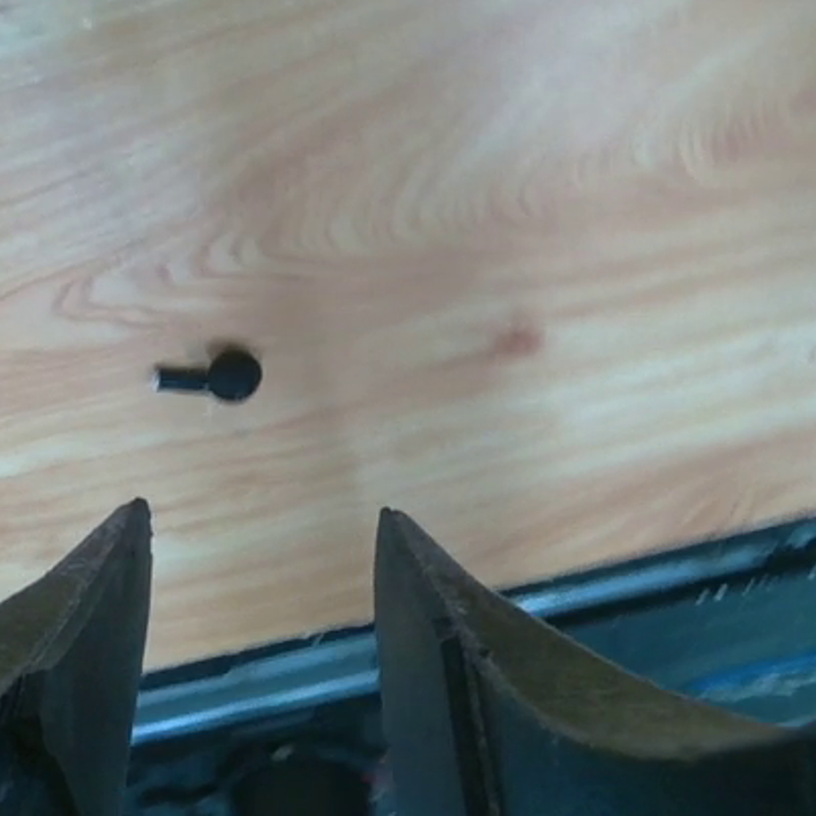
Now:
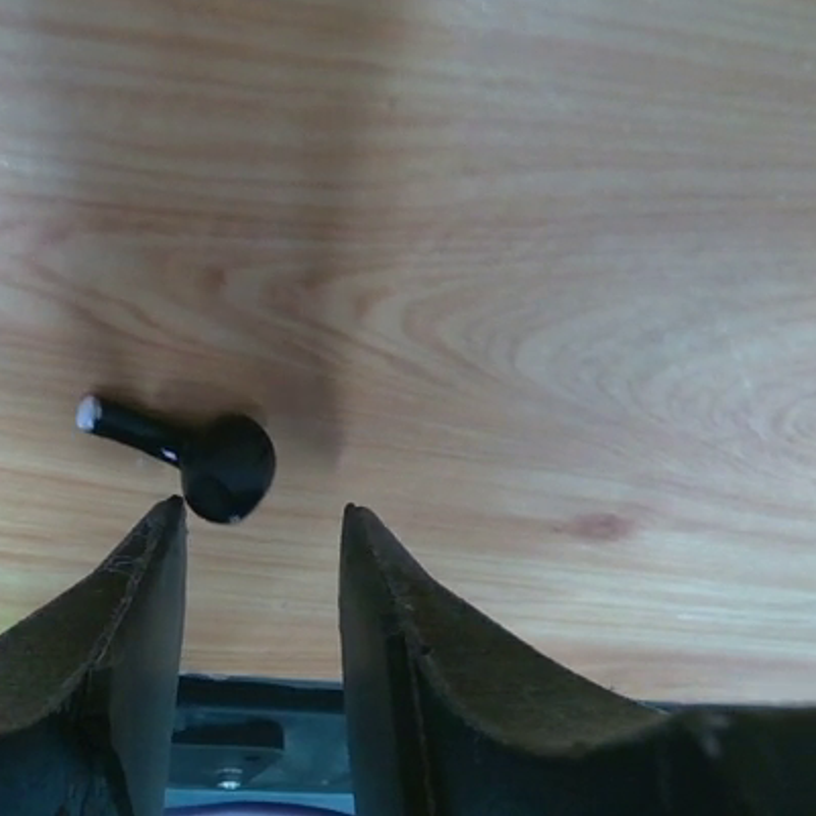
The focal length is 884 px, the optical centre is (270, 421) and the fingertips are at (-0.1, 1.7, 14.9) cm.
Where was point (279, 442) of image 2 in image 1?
[260, 357]
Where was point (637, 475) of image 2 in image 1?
[488, 287]
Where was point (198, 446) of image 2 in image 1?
[211, 378]
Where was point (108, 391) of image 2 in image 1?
[162, 364]
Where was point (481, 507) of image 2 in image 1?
[423, 359]
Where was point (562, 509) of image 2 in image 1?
[476, 338]
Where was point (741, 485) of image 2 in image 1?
[565, 266]
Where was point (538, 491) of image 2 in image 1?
[447, 330]
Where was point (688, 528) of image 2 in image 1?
[572, 318]
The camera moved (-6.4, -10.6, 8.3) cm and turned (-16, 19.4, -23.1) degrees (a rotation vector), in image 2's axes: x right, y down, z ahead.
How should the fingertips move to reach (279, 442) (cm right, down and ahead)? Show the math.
Same point in image 1: (260, 357)
Lens distortion: small
Without the rotation = (260, 357) rotated by (16, -19.4, 23.1) degrees = (28, 26)
Disparity in y = 26 − 442 = -416 px
Pixels from centre = 26 − 421 = -395 px
Depth = (focal length × move down − pixels from centre × move ahead) ÷ disparity = (884 × (-10.6) − (-395) × 8.3) ÷ (-416) = (-9370.4 − (-3278.5)) ÷ (-416) = -6091.9 ÷ (-416) = 14.6 cm
Right of the camera = (x − centre x) × depth ÷ focal length = (279 − 270) × 14.6 ÷ 884 = 0.1 cm
Down from the camera = (y − centre y) × depth ÷ focal length = (442 − 421) × 14.6 ÷ 884 = 0.3 cm
From the fingertips = (right, down, depth) − fingertips = (0.1, 0.3, 14.6) − (-0.1, 1.7, 14.9) = (0.2, -1.4, -0.3) cm
Would the fingertips close on that exact spot? maybe
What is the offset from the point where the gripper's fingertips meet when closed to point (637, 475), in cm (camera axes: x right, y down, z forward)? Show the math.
Same point in image 1: (488, 287)
Lens distortion: small
Without the rotation = (488, 287) rotated by (16, -19.4, 23.1) degrees = (282, 74)
Disparity in y = 74 − 475 = -401 px
Pixels from centre = 74 − 421 = -347 px
Depth = (focal length × move down − pixels from centre × move ahead) ÷ disparity = (884 × (-10.6) − (-347) × 8.3) ÷ (-401) = (-9370.4 − (-2880.1)) ÷ (-401) = -6490.3 ÷ (-401) = 16.2 cm
Right of the camera = (x − centre x) × depth ÷ focal length = (637 − 270) × 16.2 ÷ 884 = 6.7 cm
Down from the camera = (y − centre y) × depth ÷ focal length = (475 − 421) × 16.2 ÷ 884 = 1.0 cm
From the fingertips = (right, down, depth) − fingertips = (6.7, 1.0, 16.2) − (-0.1, 1.7, 14.9) = (6.8, -0.7, 1.3) cm
Would the fingertips close on that exact spot? no
